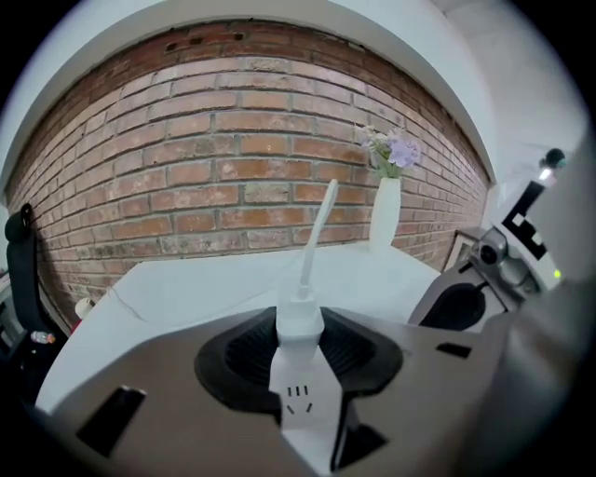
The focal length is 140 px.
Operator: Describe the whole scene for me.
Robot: A fisheye wrist view shows a gripper holding a white power strip with a white cable or plug sticking up from its end. Behind it is a white surface with a white vase of purple flowers, backed by a brick wall under a white arch. Other dark and grey equipment is partly visible at the left and right edges.
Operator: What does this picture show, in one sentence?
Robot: A gripper with black fingertips has a white power strip between its jaws, in front of a white surface and a brick wall.
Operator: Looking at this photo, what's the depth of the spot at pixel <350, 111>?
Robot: Maybe 0.310 m.
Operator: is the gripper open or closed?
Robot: Closed around a white power strip
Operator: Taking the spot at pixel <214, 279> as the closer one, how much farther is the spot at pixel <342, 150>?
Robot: My estimate is 0.079 m.
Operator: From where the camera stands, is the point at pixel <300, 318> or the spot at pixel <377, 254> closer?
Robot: I'd say the point at pixel <300, 318>.
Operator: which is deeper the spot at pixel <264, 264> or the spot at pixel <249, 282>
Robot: The spot at pixel <264, 264>.
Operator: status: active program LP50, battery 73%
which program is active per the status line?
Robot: The active program is LP50.
